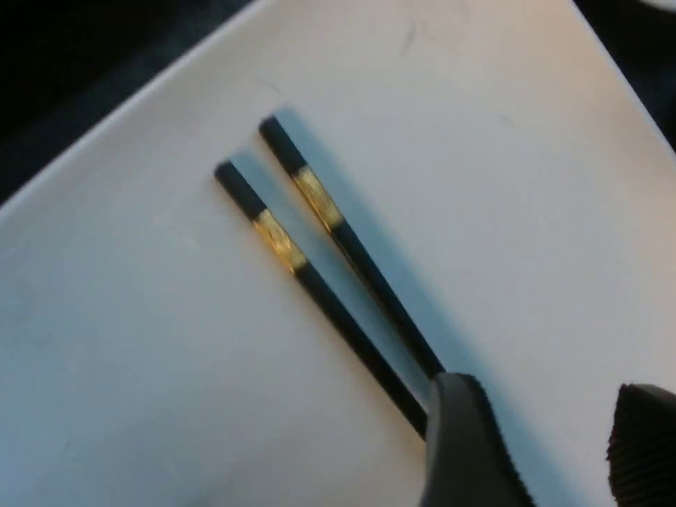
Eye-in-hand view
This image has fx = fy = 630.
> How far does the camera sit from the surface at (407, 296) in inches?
8.0 inches
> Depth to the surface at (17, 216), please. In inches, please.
6.9 inches
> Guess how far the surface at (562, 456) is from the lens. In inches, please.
8.4 inches
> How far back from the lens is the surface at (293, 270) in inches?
7.7 inches
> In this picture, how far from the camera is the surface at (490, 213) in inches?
8.2 inches
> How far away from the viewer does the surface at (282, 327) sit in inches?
7.8 inches
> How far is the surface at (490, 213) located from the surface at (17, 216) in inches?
5.6 inches
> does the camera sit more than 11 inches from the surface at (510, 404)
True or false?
False
